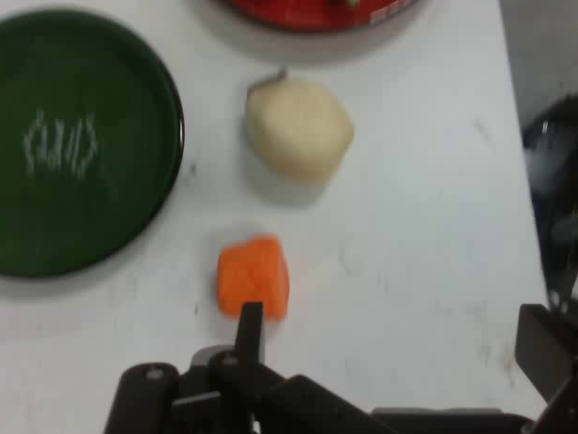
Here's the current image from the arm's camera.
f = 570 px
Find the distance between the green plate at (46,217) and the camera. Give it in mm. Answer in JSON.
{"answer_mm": 460}

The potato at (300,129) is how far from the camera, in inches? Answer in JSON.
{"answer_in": 16.7}

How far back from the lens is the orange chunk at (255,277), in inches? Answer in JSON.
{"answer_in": 16.1}

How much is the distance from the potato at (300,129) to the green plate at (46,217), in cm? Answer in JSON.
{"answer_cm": 21.5}

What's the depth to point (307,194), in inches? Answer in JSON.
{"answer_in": 18.7}

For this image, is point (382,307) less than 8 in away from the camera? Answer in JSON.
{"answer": false}

